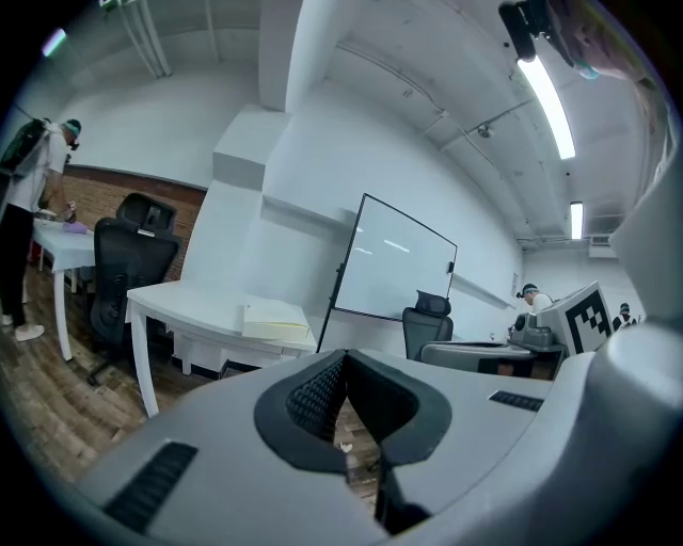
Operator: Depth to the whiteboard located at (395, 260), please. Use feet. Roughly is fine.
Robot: 4 feet
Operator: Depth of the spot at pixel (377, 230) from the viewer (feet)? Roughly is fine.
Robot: 4 feet
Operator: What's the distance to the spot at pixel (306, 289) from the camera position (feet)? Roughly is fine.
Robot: 4 feet
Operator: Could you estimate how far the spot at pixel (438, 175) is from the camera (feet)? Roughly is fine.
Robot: 5 feet
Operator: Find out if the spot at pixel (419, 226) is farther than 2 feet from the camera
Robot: yes
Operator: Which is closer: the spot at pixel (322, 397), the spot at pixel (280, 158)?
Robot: the spot at pixel (322, 397)
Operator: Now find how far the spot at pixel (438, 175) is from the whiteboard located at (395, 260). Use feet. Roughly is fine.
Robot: 4 feet
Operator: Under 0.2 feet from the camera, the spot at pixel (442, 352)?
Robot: no
